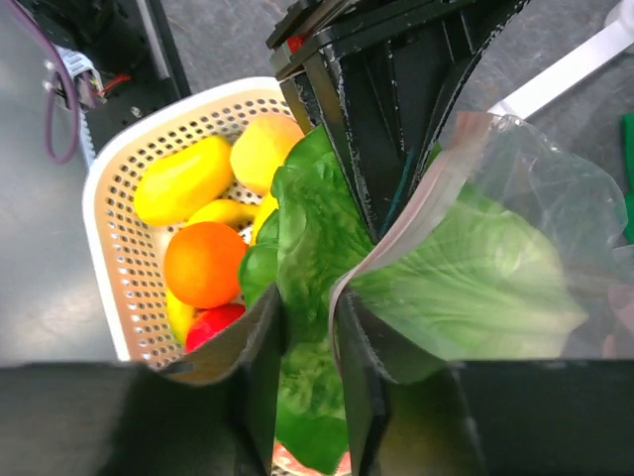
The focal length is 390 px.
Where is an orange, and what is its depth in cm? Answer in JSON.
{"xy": [205, 252], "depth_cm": 32.2}
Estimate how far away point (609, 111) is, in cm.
39.1
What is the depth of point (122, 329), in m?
0.33
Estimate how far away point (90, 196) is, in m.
0.35
